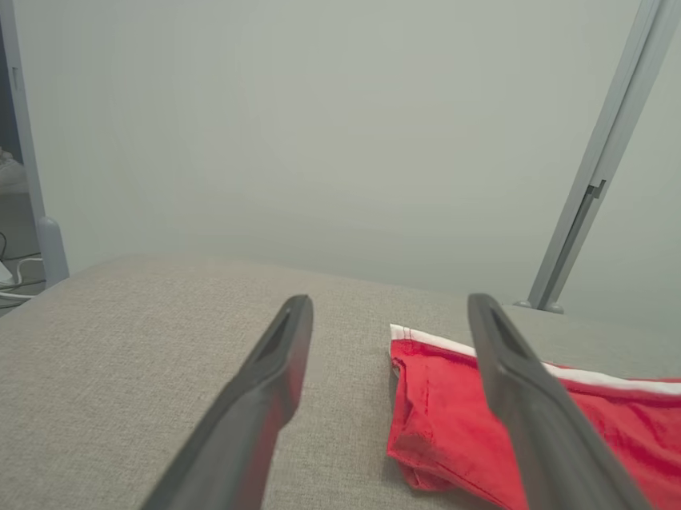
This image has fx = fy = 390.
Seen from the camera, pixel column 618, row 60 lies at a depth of 54 centimetres.
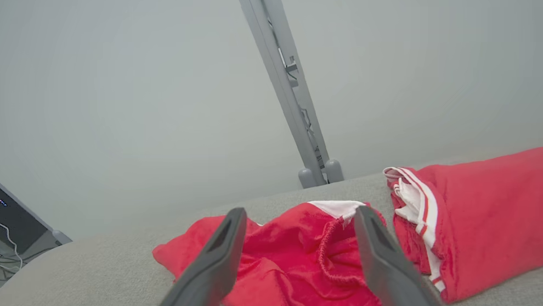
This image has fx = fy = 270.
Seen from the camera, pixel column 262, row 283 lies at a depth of 20 centimetres.
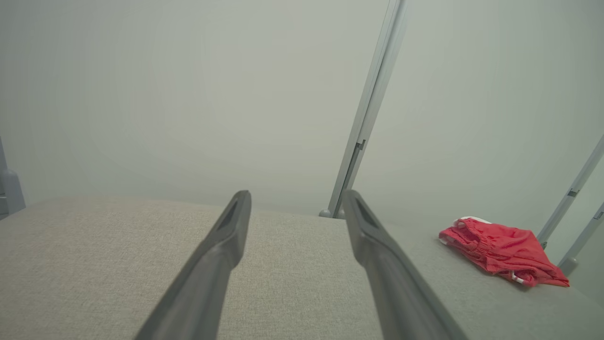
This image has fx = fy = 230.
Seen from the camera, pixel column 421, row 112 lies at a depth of 71 centimetres.
